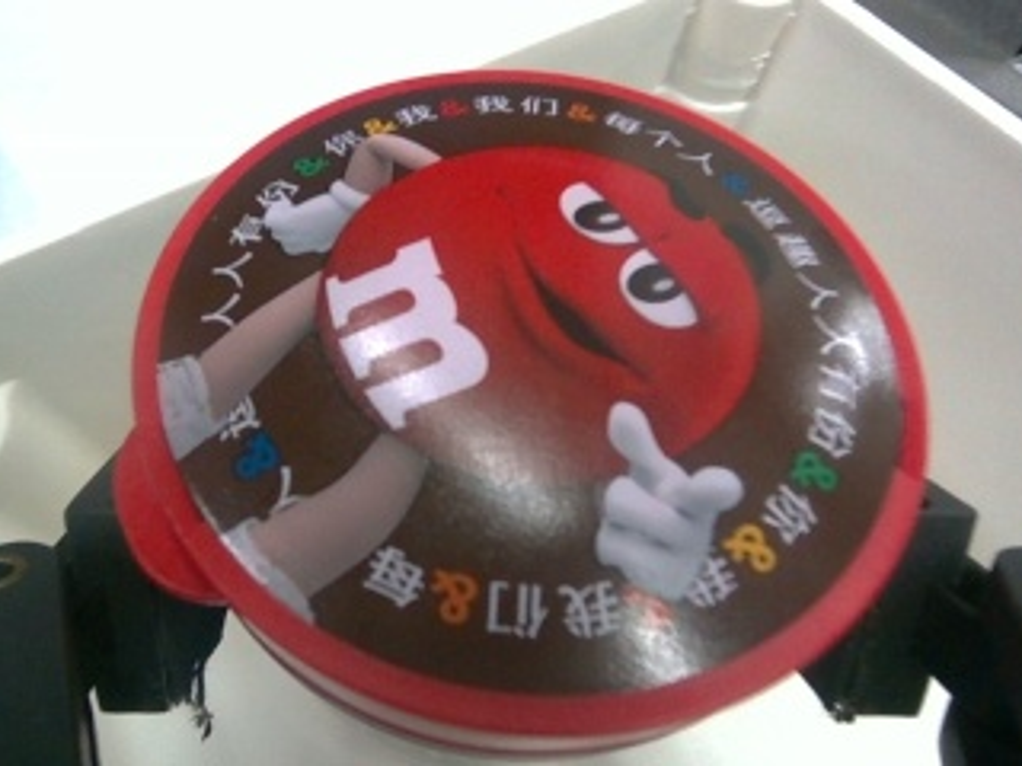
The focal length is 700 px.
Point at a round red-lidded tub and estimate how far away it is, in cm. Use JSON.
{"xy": [525, 454], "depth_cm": 4.5}
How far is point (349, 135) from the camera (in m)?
0.061
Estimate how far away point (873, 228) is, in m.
0.143
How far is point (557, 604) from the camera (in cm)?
4.1
